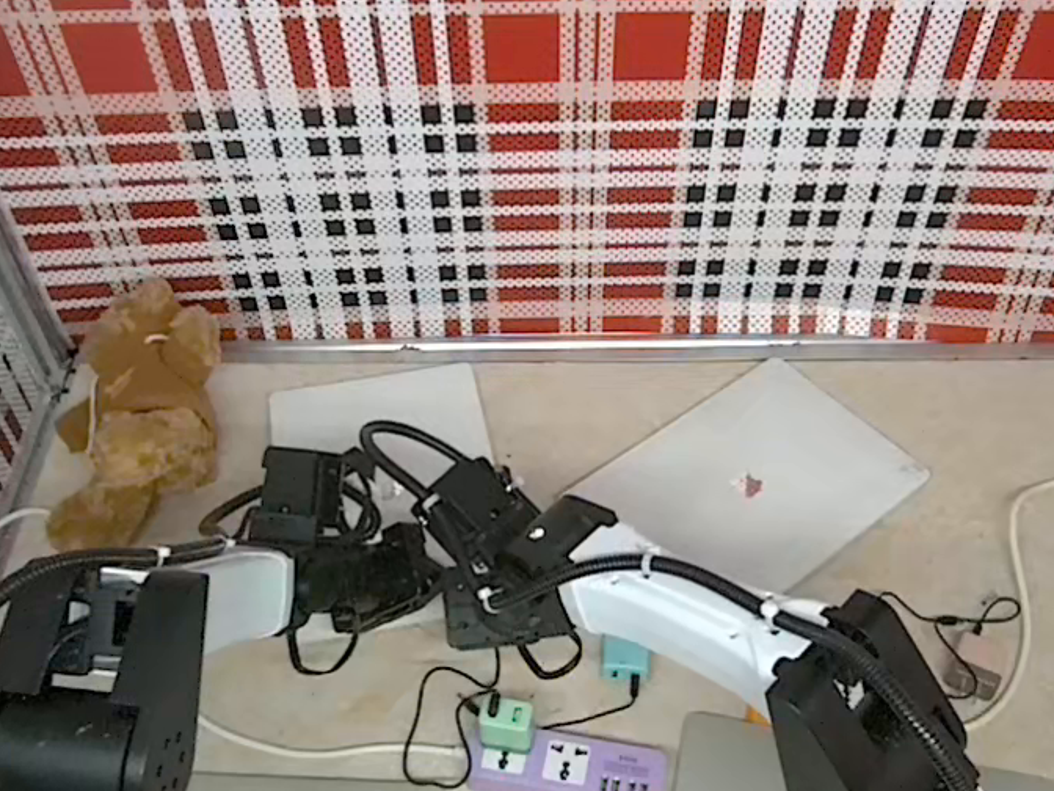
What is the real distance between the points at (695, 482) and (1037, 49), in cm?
49.4
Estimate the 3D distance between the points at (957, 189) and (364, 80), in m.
0.585
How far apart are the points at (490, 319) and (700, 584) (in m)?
0.653
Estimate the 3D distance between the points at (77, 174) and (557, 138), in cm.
46.1
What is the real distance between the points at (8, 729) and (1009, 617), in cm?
80.8
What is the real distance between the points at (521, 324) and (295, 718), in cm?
51.0
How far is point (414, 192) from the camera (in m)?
1.139
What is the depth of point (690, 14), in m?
0.985
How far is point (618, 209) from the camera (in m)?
1.164
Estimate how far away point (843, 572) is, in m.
1.051
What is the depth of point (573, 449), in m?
1.150
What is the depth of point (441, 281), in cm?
124.1
